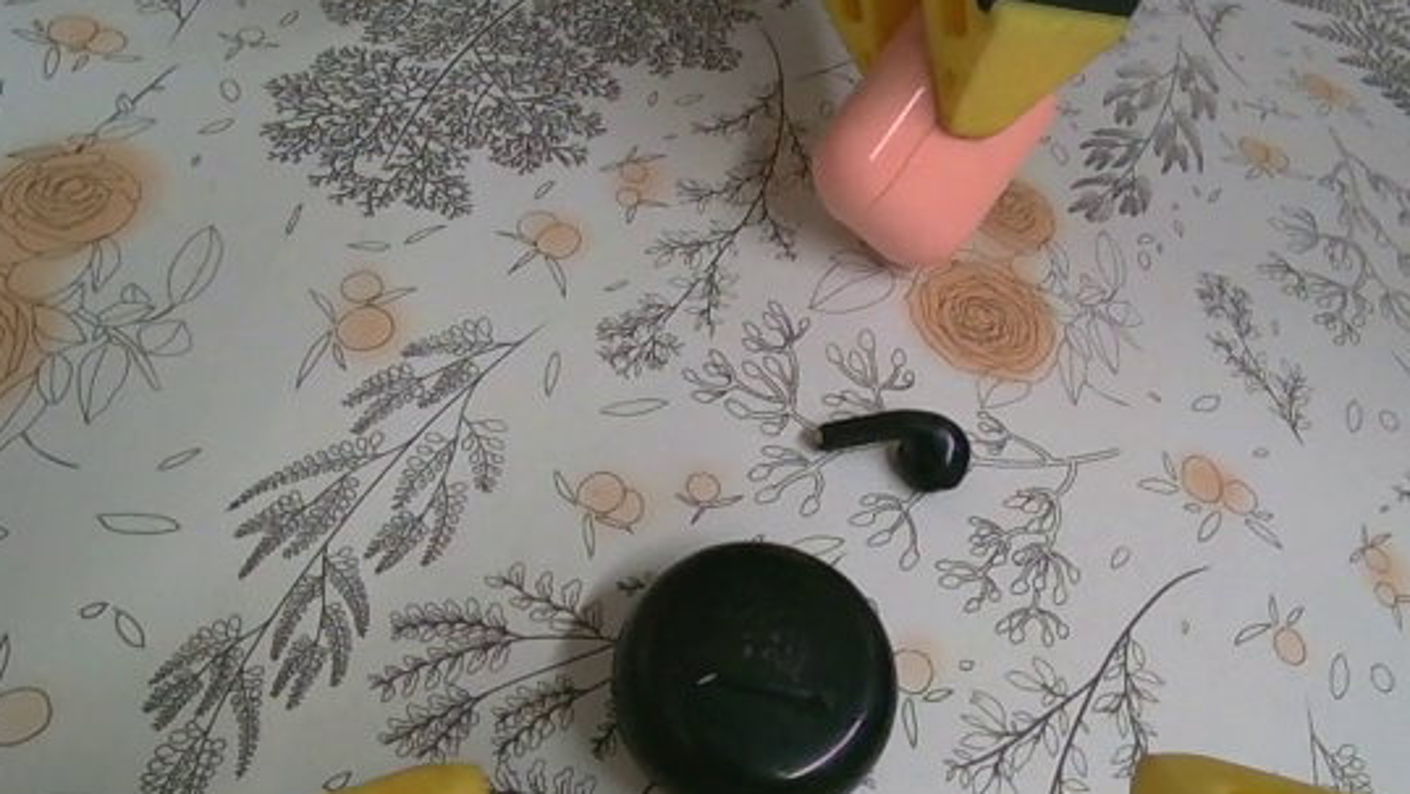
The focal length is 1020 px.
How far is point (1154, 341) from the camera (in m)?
0.265
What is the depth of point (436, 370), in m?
0.208
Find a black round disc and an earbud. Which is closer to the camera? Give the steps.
Black round disc: pixel (758, 693), depth ≈ 16.5 cm
Earbud: pixel (931, 449), depth ≈ 21.6 cm
Depths: 16.5 < 21.6
Closer: black round disc
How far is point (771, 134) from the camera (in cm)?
27.1
